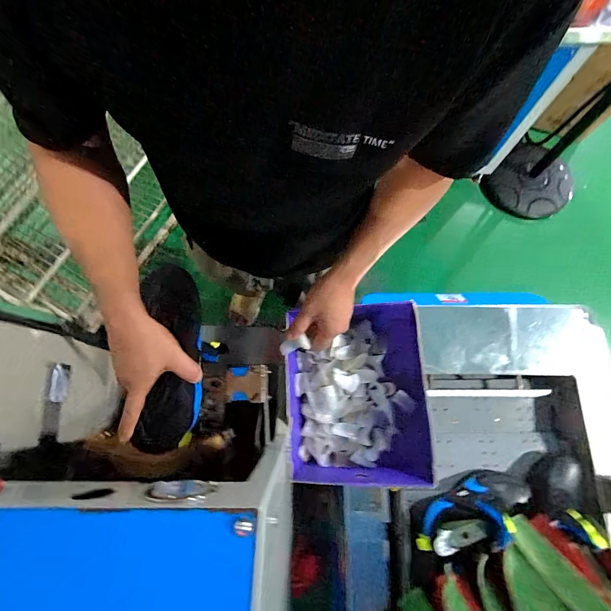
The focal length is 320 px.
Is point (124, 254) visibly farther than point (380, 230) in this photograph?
No

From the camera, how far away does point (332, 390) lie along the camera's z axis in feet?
2.136

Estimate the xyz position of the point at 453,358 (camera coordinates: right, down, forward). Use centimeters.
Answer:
(33.0, 11.8, 72.2)

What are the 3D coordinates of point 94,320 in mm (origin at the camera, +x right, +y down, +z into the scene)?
(-810, 57, 1237)

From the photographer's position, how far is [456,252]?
1.617 metres

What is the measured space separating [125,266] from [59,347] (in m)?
0.951

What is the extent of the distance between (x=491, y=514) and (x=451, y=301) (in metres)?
0.469

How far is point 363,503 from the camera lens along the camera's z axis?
2.116ft

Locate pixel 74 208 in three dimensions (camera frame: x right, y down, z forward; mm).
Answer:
(-272, -114, 381)

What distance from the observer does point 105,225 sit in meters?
0.398

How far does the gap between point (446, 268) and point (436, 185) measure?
1.274m

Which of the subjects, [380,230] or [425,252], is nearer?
[380,230]

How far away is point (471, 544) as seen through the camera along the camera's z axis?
0.583m

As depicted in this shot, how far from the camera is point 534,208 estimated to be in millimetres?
1603

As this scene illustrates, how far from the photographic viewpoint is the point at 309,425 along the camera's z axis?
0.677 meters

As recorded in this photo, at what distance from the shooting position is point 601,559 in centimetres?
57.1

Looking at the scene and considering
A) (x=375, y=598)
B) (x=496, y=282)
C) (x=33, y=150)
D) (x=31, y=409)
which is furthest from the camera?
(x=496, y=282)

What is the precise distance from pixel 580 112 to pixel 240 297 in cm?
156.5

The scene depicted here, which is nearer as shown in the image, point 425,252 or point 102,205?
point 102,205

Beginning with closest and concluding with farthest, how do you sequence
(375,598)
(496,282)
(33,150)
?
(33,150) < (375,598) < (496,282)

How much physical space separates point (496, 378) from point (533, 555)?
13.30 inches

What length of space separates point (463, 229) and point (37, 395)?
186.7 cm

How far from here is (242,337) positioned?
70.7 centimetres
